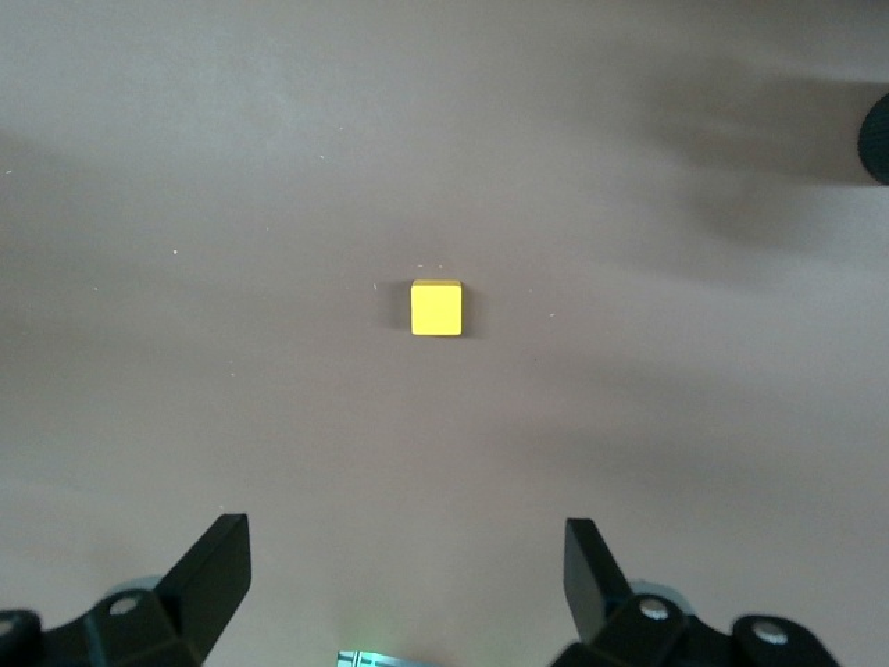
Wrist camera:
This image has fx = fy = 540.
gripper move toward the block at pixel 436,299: right by 0.003 metres, then up by 0.052 metres, then forward by 0.376 metres
